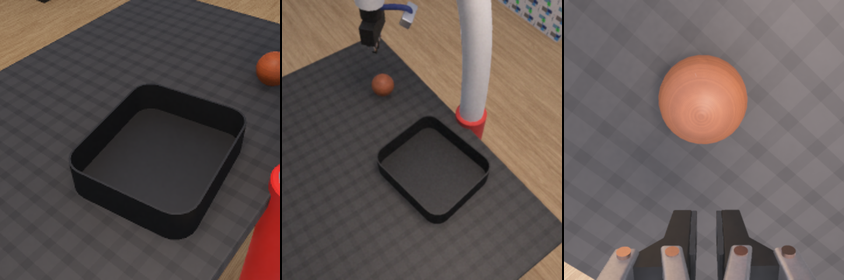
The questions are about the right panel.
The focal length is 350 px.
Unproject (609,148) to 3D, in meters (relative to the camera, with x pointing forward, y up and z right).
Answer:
(0.326, -0.008, -0.086)

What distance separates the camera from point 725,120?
243 mm

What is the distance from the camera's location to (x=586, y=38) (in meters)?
0.284

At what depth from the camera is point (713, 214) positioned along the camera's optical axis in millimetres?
354

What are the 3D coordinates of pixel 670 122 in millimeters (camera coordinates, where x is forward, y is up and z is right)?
(252, 12, -24)

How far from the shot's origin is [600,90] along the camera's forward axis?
30.2 cm

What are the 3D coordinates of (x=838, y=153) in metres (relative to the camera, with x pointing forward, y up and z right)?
(0.320, -0.013, 0.123)

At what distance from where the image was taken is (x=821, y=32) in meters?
0.275

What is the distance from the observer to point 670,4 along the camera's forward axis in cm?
27.1

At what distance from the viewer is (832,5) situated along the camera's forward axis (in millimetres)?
266

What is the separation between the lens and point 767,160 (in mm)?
326

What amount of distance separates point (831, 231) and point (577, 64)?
0.948 ft

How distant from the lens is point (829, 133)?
0.312m

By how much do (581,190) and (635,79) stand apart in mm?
127
